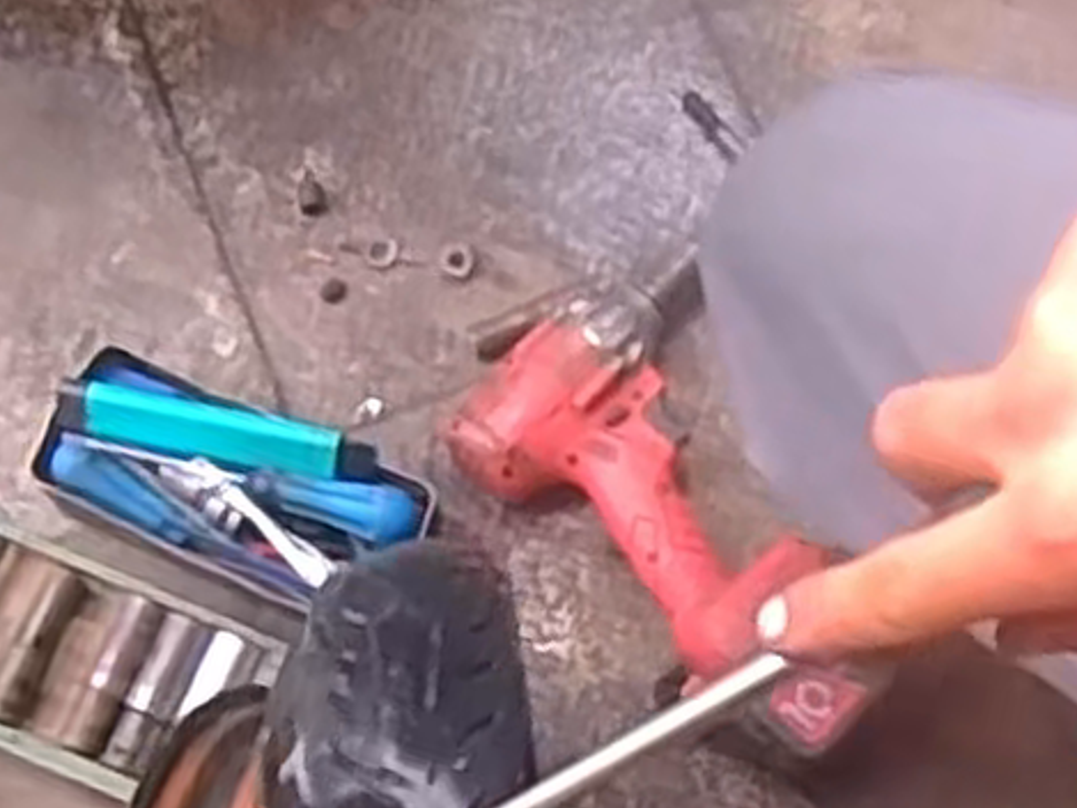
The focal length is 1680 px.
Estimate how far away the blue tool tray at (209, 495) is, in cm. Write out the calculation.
Edges: (65, 381), (418, 540)
Actual size ≈ 19.5 cm
Size in the image = √((418 − 65)² + (540 − 381)²) = 387 px
Depth = focal length × actual size ÷ size in the image = 1680 × 19.5 ÷ 387 = 84.7 cm
